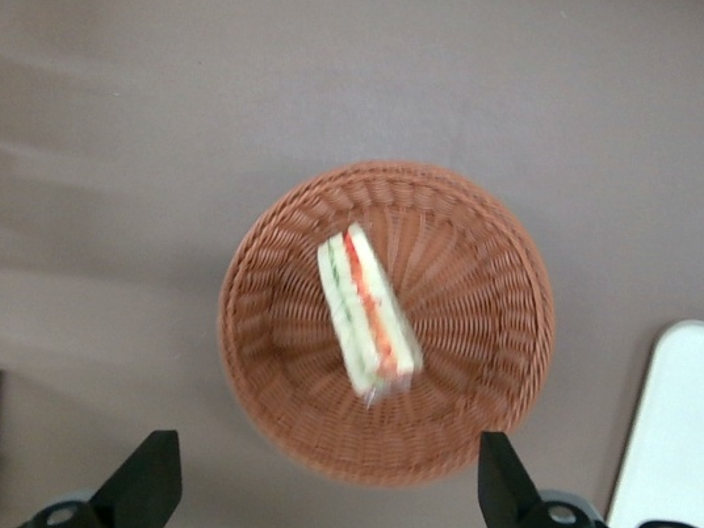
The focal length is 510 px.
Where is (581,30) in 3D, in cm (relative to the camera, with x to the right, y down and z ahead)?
(20.7, -21.0, 45.3)

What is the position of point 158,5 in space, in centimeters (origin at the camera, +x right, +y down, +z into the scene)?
(-17.3, -23.1, 46.5)

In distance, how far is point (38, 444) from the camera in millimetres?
525

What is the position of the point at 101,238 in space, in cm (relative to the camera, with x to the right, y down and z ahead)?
(-23.9, -2.4, 49.5)

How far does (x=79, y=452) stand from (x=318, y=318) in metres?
0.288

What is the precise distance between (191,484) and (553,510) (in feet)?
1.657

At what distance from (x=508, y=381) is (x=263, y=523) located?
0.296 metres

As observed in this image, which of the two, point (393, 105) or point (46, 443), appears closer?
point (393, 105)

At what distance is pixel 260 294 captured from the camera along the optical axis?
0.470 metres

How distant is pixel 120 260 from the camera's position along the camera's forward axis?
497 mm

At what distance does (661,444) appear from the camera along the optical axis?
49.9cm

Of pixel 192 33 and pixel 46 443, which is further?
pixel 46 443

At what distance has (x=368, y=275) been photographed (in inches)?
16.26

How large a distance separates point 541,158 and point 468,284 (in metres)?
0.136

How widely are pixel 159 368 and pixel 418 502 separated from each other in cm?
29.7

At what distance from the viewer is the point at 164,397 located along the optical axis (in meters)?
0.514

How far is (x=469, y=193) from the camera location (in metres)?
0.419

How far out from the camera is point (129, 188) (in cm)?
48.8

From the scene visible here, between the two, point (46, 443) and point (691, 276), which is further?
point (46, 443)

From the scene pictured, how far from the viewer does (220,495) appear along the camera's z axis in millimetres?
526

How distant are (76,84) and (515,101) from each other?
1.318ft
